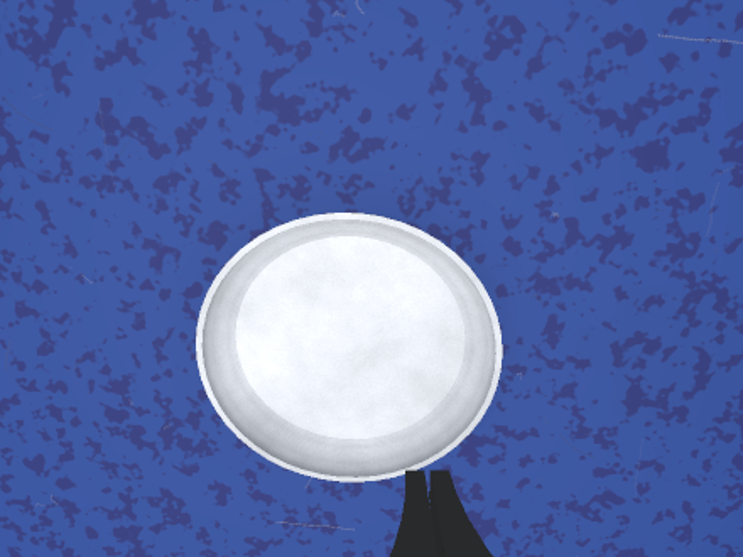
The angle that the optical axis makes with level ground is 66 degrees.
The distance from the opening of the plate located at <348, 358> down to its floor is 1.4 cm.
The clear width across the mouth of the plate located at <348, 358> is 14.0 cm.
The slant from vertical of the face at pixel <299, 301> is 90 degrees.
